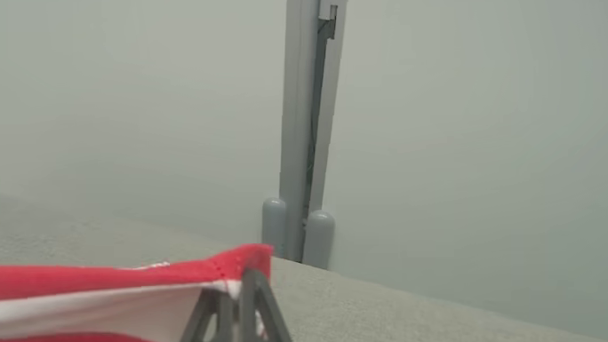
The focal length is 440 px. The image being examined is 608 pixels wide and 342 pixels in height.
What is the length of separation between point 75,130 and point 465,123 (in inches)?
23.41

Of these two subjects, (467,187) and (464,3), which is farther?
(467,187)

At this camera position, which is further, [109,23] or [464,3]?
[109,23]

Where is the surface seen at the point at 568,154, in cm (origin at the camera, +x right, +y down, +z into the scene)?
(27.5, -1.4, 52.0)

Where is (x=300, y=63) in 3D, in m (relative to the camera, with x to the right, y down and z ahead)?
(-0.007, -0.131, 0.577)

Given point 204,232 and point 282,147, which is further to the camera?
point 204,232

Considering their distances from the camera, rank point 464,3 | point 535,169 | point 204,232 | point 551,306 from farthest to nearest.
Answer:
point 204,232
point 551,306
point 535,169
point 464,3

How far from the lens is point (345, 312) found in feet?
0.971

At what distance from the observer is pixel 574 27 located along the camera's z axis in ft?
1.557

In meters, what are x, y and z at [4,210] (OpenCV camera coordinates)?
(-0.287, 0.034, 0.378)

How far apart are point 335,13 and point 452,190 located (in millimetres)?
251

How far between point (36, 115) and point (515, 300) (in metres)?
0.804

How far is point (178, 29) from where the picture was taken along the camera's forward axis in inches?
23.48

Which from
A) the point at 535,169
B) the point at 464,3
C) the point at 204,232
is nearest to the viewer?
the point at 464,3

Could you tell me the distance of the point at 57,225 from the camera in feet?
1.187

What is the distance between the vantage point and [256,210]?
0.690 meters

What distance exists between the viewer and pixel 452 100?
53.3 cm

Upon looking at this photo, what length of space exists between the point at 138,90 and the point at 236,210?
0.782 feet

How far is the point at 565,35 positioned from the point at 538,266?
0.270 meters

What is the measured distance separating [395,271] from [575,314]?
0.224m

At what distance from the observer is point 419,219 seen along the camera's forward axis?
60.7cm

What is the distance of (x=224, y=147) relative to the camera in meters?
0.656

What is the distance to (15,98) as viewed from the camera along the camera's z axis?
72.5cm
